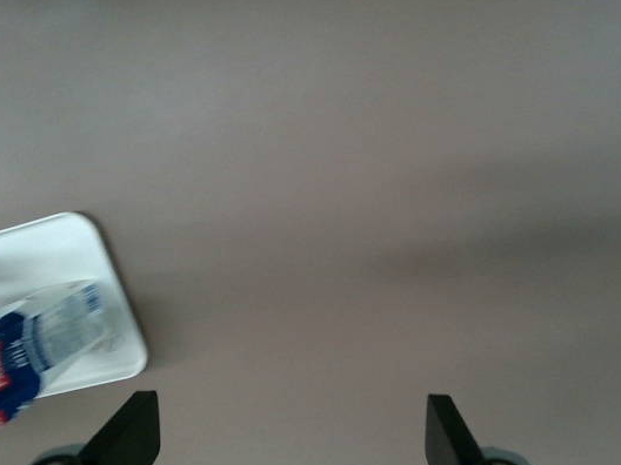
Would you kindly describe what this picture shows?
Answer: Two dark gripper fingers are at the bottom edge above a plain greyish surface, with a white, blue and red package lying on a white tray at the left.
What is the distance between the spot at (592, 262) and the milk seen at (19, 350), measured point to point?
Answer: From the spot at (592, 262) to the milk seen at (19, 350) it is 58.5cm.
how far away is the spot at (592, 262) from the camera in this shot
Answer: The distance from the camera to the spot at (592, 262) comes out to 48.0cm.
From the camera, how far is the spot at (78, 199)?
Answer: The spot at (78, 199) appears at a camera distance of 53.5cm.
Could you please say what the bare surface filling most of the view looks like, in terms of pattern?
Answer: Plain and smooth, without a pattern
Find the distance between the milk seen at (19, 350) and the camera.
Answer: The photo places the milk seen at (19, 350) at a depth of 42.8cm.
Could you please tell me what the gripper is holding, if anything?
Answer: Nothing; it's empty.
